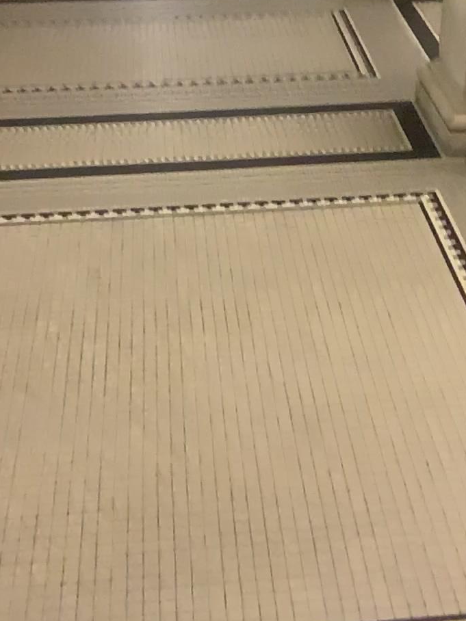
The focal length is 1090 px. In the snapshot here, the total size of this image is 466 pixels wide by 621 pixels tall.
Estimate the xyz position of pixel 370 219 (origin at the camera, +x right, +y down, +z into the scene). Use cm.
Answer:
(60, -39, 473)

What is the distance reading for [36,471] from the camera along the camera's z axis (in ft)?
11.5

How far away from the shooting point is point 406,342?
4.00 metres

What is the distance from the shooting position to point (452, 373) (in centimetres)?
384

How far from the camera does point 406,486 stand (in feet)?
11.2

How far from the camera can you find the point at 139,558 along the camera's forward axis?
3.20m

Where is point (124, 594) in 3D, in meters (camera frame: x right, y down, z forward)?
(-0.29, 0.76, 3.10)

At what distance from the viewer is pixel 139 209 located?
15.7 ft

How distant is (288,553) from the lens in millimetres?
3199

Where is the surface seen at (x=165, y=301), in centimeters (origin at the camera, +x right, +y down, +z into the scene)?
(-26, -4, 425)

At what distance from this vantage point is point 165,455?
3.55 metres

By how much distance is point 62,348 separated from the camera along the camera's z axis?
4039mm
